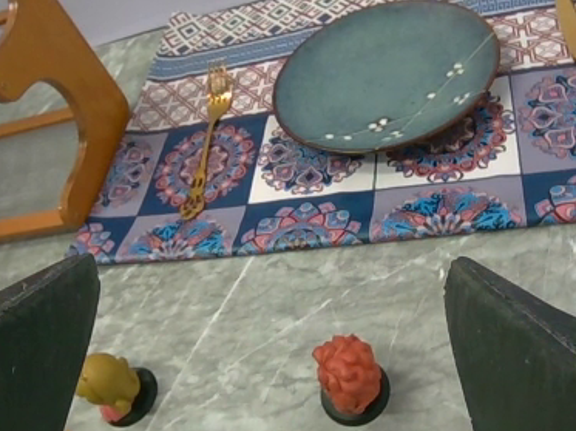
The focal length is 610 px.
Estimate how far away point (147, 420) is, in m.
0.443
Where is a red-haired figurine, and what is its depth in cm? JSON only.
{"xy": [354, 382], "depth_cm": 35.5}
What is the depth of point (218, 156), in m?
0.604
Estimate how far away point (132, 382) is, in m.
0.439
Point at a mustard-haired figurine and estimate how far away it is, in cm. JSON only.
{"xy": [124, 390], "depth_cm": 43.0}
